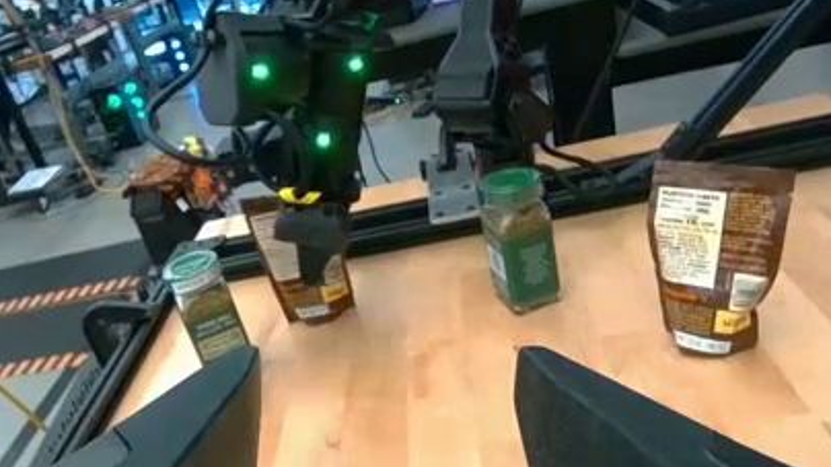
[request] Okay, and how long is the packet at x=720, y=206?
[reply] 4.8 in.
